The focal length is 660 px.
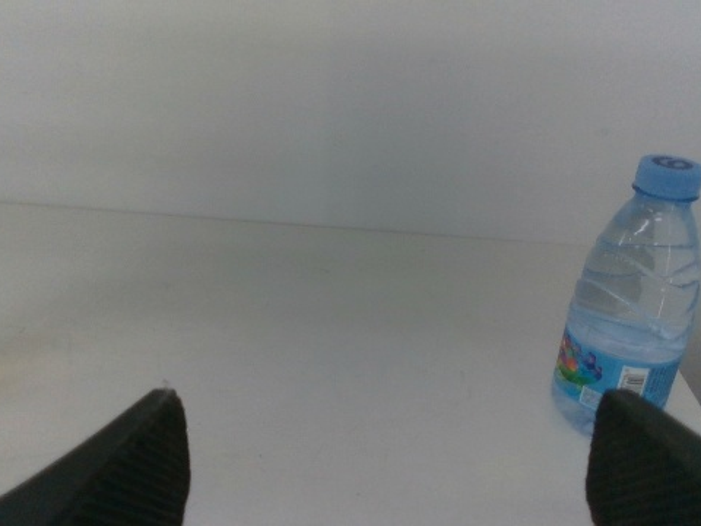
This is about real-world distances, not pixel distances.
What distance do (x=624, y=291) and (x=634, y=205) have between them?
46 mm

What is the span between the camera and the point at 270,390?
1.374 ft

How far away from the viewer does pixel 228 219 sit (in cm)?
65.8

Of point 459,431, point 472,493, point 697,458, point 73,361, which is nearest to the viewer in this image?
point 697,458

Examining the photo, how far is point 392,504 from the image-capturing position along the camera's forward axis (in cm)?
34.2

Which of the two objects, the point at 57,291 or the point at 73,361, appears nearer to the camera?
the point at 73,361

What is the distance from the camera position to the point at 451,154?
1.999ft

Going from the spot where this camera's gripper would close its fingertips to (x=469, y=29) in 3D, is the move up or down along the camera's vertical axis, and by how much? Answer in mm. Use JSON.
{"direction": "up", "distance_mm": 229}

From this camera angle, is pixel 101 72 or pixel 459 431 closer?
pixel 459 431

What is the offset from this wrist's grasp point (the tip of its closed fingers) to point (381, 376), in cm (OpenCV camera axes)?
(1.5, 4.3, 32.4)

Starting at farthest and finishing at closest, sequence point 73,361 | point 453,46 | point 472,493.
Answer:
point 453,46 → point 73,361 → point 472,493

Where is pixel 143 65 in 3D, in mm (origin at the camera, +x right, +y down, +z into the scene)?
(-182, -174, 583)

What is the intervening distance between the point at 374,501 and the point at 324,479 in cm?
2.9

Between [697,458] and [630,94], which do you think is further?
[630,94]

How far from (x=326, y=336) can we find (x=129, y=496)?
389 mm

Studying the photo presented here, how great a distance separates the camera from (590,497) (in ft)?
0.390

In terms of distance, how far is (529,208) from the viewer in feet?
2.071

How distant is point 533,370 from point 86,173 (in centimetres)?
44.8

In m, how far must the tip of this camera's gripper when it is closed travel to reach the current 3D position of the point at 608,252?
0.281

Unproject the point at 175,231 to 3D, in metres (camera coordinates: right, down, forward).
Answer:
(-0.166, -0.030, 0.627)

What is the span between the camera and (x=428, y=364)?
45.9 cm

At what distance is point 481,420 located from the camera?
0.408m

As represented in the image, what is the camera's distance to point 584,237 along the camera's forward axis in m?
0.643

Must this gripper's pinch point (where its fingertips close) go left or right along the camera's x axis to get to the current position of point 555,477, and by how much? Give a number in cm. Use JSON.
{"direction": "right", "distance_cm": 10.8}

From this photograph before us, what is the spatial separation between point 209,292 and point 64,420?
167 mm

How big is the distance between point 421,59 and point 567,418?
328 millimetres

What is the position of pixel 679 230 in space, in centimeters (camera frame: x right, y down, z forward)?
(17.0, -1.7, 34.3)
